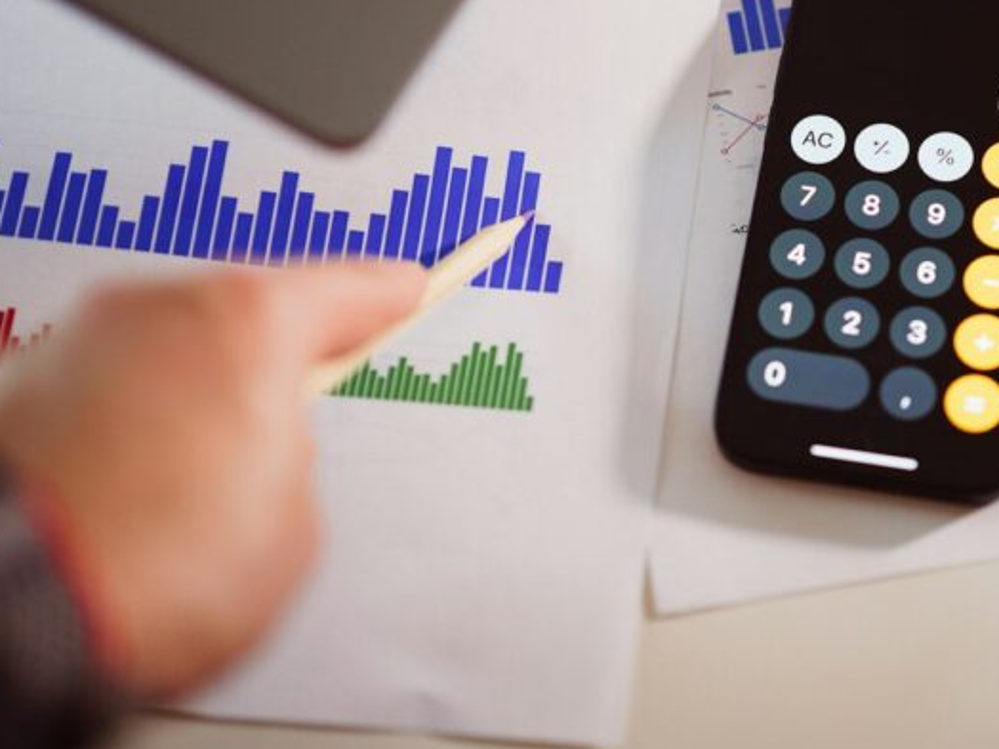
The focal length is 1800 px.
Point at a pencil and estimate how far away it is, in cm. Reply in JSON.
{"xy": [431, 296], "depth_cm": 41.1}
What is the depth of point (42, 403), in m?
0.298
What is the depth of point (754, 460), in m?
0.427
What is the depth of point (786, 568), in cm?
42.6
